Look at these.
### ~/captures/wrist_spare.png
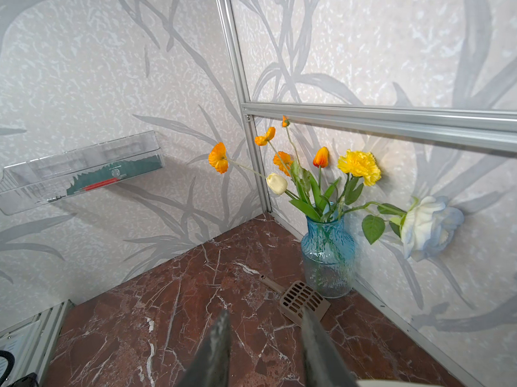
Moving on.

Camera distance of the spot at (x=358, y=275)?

About 547 mm.

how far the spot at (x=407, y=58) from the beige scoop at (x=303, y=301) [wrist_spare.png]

Around 472 mm.

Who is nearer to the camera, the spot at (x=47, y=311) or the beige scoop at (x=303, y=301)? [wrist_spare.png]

That would be the beige scoop at (x=303, y=301).

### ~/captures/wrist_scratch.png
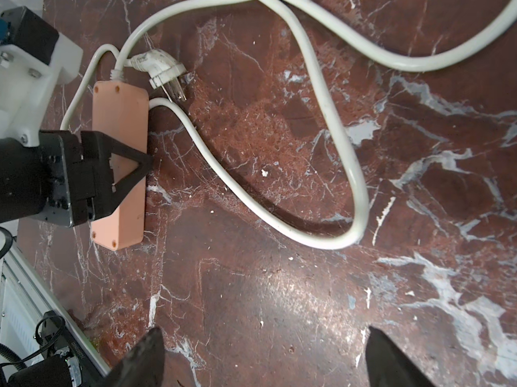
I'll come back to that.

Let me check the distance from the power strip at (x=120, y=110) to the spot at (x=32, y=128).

It's about 73 mm.

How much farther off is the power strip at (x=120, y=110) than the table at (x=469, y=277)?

Something like 107 mm.

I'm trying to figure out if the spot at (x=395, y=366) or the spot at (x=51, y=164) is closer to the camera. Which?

The spot at (x=395, y=366).

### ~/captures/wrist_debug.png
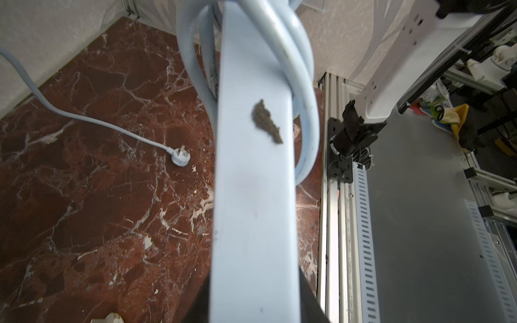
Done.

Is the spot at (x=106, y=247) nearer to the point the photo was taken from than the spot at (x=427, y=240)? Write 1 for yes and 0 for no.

1

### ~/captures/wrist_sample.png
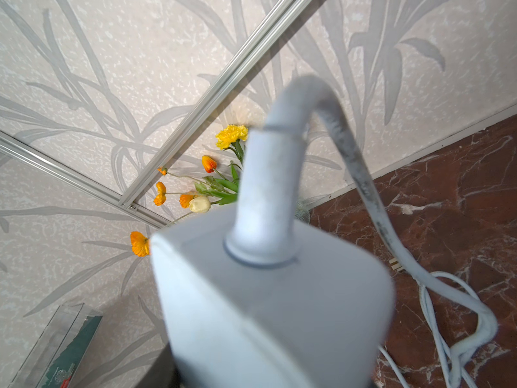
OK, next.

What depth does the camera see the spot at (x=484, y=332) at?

Approximately 291 mm.

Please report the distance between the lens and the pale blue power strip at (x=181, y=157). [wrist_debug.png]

About 402 mm from the camera.

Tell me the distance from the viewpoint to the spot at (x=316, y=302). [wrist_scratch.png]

Its depth is about 197 mm.

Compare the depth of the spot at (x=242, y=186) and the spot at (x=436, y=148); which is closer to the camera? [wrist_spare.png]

The spot at (x=436, y=148) is nearer the lens.

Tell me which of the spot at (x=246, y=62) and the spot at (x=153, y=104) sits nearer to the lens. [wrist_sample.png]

The spot at (x=246, y=62), I think.

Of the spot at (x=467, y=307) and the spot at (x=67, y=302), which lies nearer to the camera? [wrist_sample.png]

The spot at (x=467, y=307) is nearer the lens.

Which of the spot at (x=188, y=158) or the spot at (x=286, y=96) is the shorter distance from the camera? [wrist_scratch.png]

Pretty sure it's the spot at (x=286, y=96).

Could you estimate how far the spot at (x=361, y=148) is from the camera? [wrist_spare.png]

Maybe 412 mm.

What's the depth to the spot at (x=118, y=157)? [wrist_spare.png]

Around 645 mm.

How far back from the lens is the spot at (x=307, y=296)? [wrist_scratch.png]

Around 201 mm.

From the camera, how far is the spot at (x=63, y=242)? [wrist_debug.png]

That's 306 mm.

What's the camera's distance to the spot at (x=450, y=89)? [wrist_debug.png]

The depth is 950 mm.

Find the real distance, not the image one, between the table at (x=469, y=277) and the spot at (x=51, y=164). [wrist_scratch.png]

They're about 280 mm apart.

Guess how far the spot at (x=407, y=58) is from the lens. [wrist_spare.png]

I'd say 292 mm.

